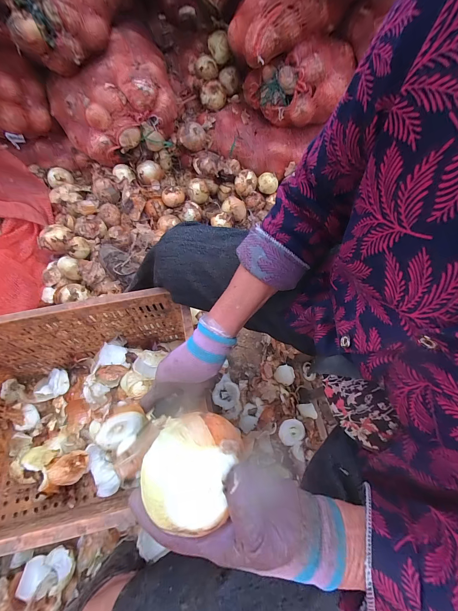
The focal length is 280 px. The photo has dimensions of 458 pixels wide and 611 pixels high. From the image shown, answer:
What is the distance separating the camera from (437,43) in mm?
146

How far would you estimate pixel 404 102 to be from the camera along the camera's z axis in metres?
0.17

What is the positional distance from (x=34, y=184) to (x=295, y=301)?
875 mm

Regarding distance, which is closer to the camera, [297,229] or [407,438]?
[407,438]

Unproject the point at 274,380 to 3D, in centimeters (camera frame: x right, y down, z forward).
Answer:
(11.7, 19.1, 70.0)

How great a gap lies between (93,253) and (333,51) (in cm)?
84.0

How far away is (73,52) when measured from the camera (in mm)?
616

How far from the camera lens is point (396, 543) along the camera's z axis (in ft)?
0.72

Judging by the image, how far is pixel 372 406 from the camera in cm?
29.7

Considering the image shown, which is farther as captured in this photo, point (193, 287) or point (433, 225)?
point (193, 287)

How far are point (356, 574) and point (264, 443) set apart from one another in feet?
1.41

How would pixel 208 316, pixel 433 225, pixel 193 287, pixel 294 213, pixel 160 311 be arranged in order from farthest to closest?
pixel 160 311 > pixel 193 287 > pixel 208 316 > pixel 294 213 > pixel 433 225

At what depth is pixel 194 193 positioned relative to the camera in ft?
2.80

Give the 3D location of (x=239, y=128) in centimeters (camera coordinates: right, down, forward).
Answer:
(3.1, -53.8, 83.9)

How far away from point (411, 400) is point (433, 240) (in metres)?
0.13

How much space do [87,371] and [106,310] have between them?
230 millimetres

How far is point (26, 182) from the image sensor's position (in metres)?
0.82

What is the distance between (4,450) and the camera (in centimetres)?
63.7

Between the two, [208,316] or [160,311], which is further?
[160,311]

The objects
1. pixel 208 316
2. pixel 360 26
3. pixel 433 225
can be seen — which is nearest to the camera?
pixel 433 225

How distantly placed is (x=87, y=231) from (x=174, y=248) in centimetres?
52.2

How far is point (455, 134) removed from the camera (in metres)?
0.15

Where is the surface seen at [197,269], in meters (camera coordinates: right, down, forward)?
(-0.047, -0.054, 0.411)
